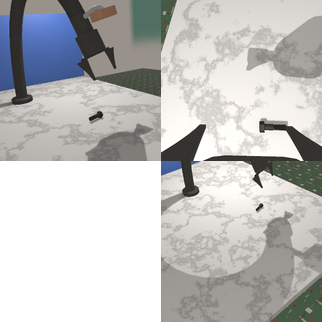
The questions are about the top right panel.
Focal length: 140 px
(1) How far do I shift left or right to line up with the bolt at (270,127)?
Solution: Right by 53 mm
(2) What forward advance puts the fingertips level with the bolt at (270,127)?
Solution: 98 mm
